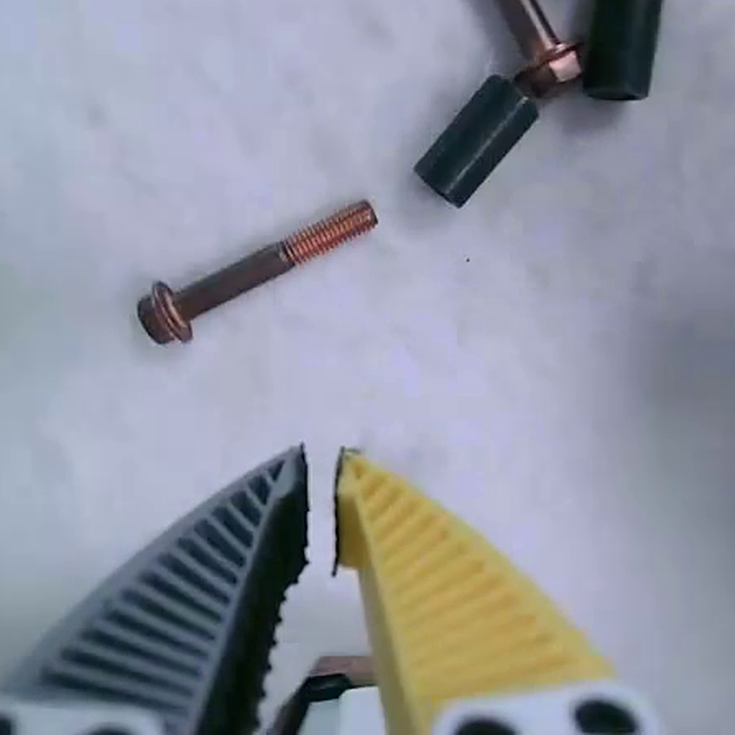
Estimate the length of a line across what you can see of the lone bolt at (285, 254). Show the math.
Actual size ≈ 8.5 cm
Edge pixels: (143, 326), (374, 211)
Apparent size = √((374 − 143)² + (326 − 211)²) = 258 px
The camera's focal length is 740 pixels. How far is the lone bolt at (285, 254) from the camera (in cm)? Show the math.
Distance = focal length × actual size ÷ apparent size = 740 × 8.5 ÷ 258 = 24.4 cm
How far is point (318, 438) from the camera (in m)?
0.247
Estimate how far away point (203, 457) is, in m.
0.251
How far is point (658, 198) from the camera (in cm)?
22.8
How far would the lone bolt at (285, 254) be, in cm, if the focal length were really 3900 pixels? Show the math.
Distance = focal length × actual size ÷ apparent size = 3900 × 8.5 ÷ 258 = 128.5 cm
